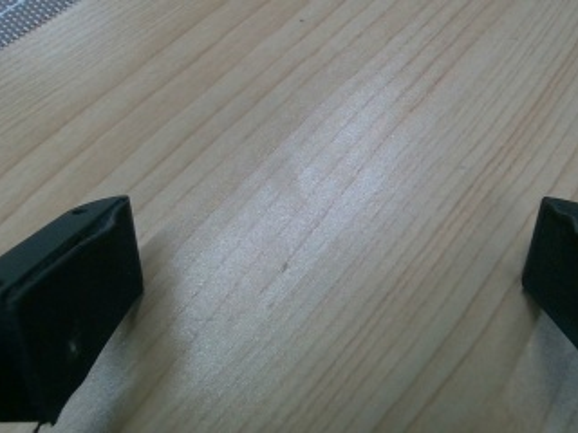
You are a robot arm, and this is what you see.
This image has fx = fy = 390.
Compare the depth of the point at x=575, y=239 and the point at x=154, y=165; which is closer to the camera? Answer: the point at x=575, y=239
Could you work out the distance between the point at x=248, y=361 and the point at x=154, y=165? Use inches. No need to be exact. Answer: 2 inches
Depth to the point at x=309, y=349, please. Use inches. No need to be exact. Answer: 4 inches
